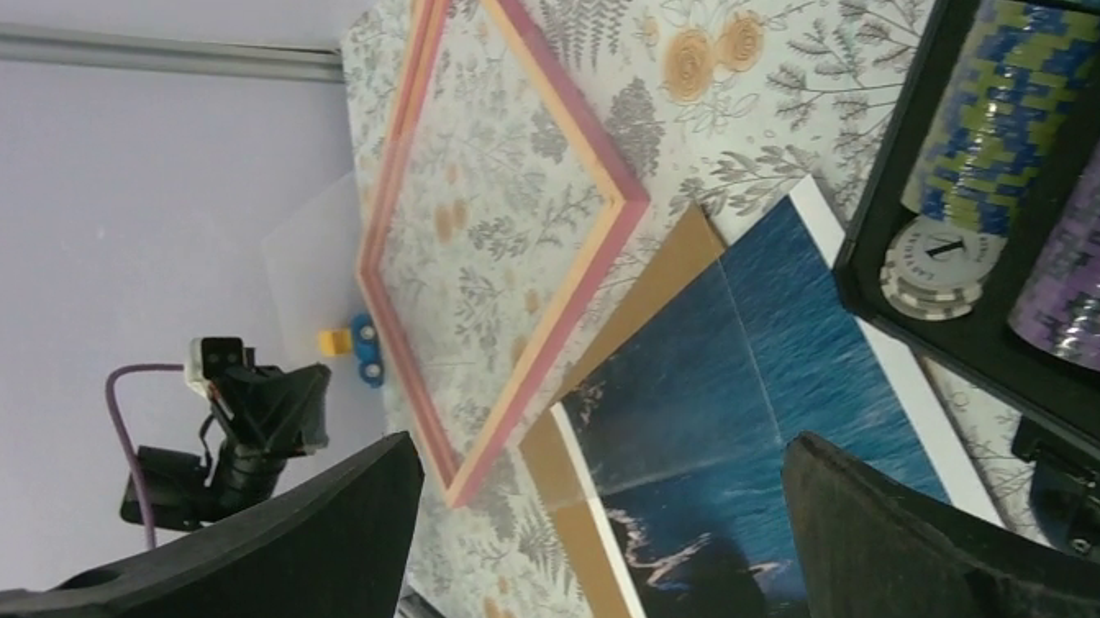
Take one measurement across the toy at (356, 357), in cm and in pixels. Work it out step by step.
True span ≈ 8.3 cm
Opposite edges: (343, 328), (370, 386)
Span in the image = √((370 − 343)² + (386 − 328)²) = 64 px
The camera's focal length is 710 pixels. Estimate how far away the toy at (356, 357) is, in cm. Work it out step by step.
Distance from the camera = focal length × true span ÷ span in the image = 710 × 8.3 ÷ 64 = 92.1 cm
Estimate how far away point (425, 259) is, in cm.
74.3
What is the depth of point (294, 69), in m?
0.86
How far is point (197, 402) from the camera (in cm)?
84.3
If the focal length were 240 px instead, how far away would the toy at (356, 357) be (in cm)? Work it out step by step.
Distance from the camera = focal length × true span ÷ span in the image = 240 × 8.3 ÷ 64 = 31.1 cm
